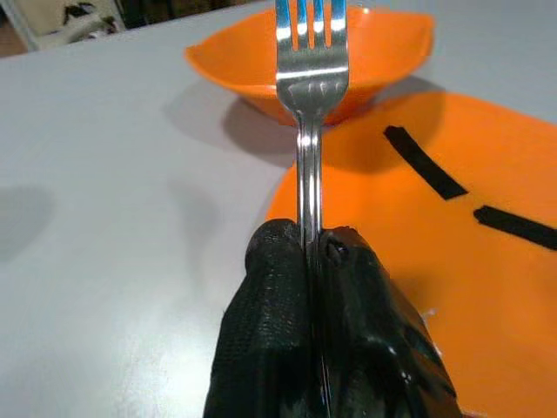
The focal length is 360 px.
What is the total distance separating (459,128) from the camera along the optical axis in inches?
10.08

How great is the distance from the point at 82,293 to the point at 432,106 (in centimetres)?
27.2

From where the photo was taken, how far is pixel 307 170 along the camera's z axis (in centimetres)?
10.7

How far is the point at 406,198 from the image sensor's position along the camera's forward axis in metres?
0.224

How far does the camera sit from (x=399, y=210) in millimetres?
219

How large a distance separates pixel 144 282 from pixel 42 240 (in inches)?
3.66

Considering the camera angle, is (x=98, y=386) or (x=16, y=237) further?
(x=16, y=237)

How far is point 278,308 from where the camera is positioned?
6.2 cm

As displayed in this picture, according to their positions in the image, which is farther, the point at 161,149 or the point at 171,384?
the point at 161,149

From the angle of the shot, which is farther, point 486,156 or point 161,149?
point 161,149

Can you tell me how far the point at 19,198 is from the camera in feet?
0.914

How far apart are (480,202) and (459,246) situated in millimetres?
39

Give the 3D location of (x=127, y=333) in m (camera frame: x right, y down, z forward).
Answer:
(-0.080, 0.064, 0.184)

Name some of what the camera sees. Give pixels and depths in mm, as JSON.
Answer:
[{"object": "silver metal fork", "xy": [311, 104], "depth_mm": 113}]

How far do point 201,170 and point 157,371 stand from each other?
15.1 centimetres

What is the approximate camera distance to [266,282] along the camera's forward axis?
0.068 metres

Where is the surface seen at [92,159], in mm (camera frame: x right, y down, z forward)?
(-161, -43, 303)

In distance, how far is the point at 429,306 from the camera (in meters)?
0.172
